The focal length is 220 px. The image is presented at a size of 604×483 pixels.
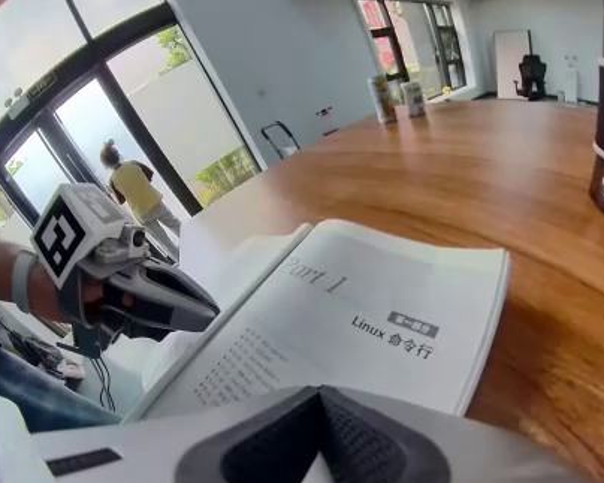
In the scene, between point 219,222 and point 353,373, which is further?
point 219,222

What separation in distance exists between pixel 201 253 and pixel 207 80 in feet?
9.500

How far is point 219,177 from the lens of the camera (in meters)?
2.806

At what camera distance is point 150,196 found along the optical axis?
208.5cm

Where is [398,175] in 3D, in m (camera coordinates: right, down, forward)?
(0.150, -0.107, 0.339)

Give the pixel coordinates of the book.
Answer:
(353,316)

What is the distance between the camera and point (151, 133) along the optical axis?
2.273 meters

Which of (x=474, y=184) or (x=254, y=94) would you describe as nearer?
(x=474, y=184)

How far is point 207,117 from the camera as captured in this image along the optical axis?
8.290 ft

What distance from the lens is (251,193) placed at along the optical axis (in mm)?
613

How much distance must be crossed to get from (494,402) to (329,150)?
2.203 ft

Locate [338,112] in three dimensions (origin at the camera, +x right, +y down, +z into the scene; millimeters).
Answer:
(468, -1757, 2910)

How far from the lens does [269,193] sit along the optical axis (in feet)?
1.766

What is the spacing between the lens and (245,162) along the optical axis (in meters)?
2.918

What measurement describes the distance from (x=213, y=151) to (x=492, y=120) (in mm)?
2854

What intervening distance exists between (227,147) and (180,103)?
0.767 metres

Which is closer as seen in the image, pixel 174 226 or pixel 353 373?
pixel 353 373

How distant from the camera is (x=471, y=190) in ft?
0.769
